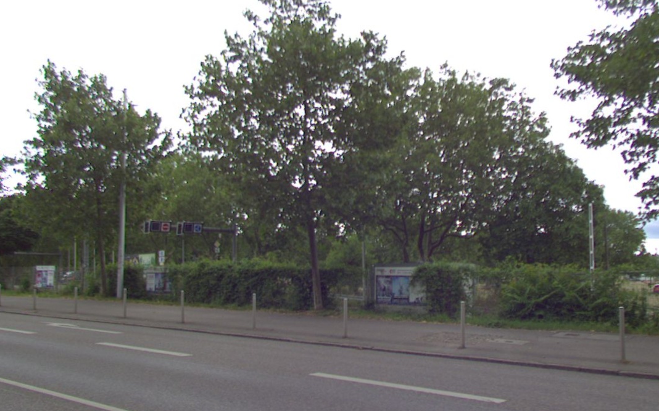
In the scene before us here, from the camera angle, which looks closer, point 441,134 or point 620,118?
point 620,118

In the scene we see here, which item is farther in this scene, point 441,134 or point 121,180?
point 441,134

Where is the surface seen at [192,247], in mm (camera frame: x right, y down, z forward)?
(-13836, 4202, 62715)

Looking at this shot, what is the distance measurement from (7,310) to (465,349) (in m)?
20.1

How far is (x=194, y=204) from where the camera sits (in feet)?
196

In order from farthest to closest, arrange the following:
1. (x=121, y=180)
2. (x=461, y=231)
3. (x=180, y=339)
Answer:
(x=461, y=231)
(x=121, y=180)
(x=180, y=339)

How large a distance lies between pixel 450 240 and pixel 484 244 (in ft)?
29.0

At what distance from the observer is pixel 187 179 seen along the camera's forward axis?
63154 mm

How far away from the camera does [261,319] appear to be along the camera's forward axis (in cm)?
1843

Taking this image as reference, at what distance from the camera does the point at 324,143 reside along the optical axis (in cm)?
1761

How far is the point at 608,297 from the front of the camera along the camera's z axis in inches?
578

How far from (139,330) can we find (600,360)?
11832 millimetres

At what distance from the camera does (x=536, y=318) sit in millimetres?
15339

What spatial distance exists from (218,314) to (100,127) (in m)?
9.57

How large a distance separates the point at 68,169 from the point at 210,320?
10940 millimetres

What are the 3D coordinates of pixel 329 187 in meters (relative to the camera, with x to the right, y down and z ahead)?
(0.00, -0.53, 18.73)

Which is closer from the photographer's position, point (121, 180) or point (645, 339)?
point (645, 339)

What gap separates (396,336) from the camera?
13986mm

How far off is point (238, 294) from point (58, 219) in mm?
10114

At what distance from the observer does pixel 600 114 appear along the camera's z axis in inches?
587

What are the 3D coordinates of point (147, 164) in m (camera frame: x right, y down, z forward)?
(-7.93, -1.73, 27.42)

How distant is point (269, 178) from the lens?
19.1m

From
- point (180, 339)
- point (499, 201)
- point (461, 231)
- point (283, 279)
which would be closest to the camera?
point (180, 339)
